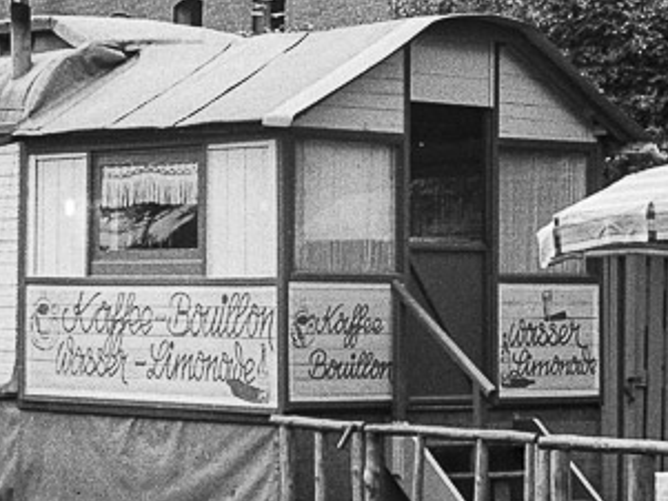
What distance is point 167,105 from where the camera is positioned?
15.9 m

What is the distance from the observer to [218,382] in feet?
50.5

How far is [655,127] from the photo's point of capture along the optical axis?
22661mm

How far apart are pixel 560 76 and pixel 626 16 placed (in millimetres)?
6355

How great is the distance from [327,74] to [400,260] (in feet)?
4.50

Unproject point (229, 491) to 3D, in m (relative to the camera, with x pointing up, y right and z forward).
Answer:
(-1.60, -0.70, 15.36)

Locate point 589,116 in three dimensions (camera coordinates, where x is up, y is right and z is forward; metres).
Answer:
(0.99, 1.88, 17.09)

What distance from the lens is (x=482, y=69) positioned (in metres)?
16.4

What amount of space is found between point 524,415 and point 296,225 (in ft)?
8.13

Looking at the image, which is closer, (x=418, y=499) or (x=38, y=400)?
(x=418, y=499)

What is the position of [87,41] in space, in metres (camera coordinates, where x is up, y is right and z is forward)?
(1.58, -1.86, 17.37)

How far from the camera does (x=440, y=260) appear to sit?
16275 mm

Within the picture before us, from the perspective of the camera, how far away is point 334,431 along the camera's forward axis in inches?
572

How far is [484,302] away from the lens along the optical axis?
16461 millimetres

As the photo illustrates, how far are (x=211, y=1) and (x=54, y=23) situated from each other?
74.5 ft

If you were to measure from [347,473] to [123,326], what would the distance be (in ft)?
7.17

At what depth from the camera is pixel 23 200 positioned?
16.8 meters

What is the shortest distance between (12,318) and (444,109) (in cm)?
353

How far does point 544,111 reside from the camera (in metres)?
16.8

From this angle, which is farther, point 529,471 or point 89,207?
point 89,207
